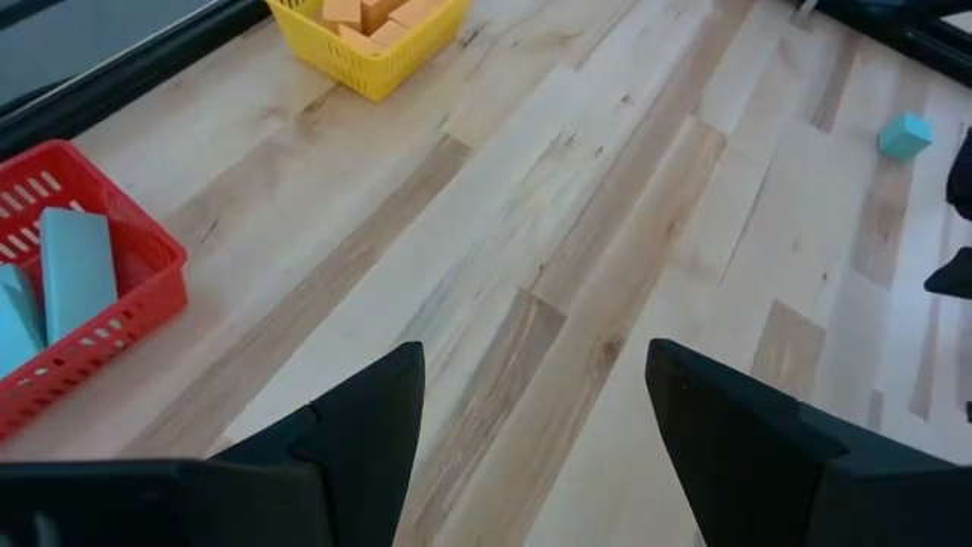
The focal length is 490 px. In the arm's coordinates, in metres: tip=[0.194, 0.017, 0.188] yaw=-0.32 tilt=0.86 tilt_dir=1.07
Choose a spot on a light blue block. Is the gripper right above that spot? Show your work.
Light blue block: pixel (76, 242)
Spot straight below the gripper: (438, 474)
Gap right in the picture ≈ -0.219 m
Gap up in the picture ≈ 0.116 m
Picture right, in the arm's axes = (cos(yaw), sin(yaw)) = (cos(-0.32), sin(-0.32)) = (0.949, -0.315)
Picture up, in the arm's axes = (-sin(yaw), cos(yaw)) = (0.315, 0.949)
Move = gap right × picture right + gap up × picture up = -0.219 × (0.949, -0.315) + 0.116 × (0.315, 0.949) = (-0.171, 0.179) m
Goal = tip + move = (0.194, 0.017) + (-0.171, 0.179) = (0.023, 0.196) m
Distance to move = √((-0.171)² + 0.179²) = 0.248 m
Lined up (within 0.02 m)? 0.248 ≥ 0.02, so no
